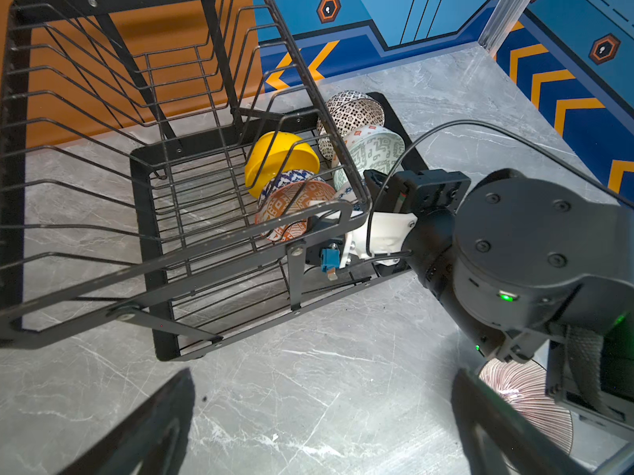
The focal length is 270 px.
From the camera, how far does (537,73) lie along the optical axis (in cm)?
59.9

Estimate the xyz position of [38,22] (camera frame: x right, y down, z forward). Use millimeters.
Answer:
(-242, -176, 235)

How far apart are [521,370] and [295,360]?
0.292 metres

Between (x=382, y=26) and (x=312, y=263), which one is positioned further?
(x=382, y=26)

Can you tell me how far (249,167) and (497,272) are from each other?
31.0 cm

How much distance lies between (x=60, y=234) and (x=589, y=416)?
598mm

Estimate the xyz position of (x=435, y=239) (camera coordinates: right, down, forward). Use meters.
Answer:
(0.095, 0.001, 0.209)

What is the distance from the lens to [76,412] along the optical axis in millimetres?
329

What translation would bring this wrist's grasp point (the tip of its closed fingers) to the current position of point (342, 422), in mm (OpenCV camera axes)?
(31, 170, 244)

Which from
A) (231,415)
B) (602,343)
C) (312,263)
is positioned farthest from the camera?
(231,415)

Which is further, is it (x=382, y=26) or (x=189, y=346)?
(x=382, y=26)

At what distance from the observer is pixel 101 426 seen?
32.5 centimetres

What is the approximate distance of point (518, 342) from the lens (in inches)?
6.77

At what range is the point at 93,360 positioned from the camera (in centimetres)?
34.9

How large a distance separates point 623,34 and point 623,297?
66.3 cm

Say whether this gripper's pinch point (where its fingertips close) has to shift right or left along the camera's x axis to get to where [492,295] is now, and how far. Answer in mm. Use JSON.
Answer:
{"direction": "right", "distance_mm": 84}

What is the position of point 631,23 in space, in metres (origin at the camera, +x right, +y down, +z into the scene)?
(0.554, -0.352, 0.443)

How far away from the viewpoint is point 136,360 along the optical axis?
352 mm

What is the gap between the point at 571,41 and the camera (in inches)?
20.67

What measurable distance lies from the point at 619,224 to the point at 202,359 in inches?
15.86

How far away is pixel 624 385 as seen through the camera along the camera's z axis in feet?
0.446

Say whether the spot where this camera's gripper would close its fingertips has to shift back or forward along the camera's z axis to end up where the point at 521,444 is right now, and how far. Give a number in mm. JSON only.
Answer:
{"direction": "back", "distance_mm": 29}

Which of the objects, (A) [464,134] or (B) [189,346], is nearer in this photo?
(B) [189,346]

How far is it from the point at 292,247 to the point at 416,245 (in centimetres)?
11.5

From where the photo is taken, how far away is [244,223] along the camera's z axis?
1.386ft

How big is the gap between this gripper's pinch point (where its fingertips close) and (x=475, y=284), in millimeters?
91

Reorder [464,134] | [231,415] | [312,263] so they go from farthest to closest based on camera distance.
1. [464,134]
2. [231,415]
3. [312,263]
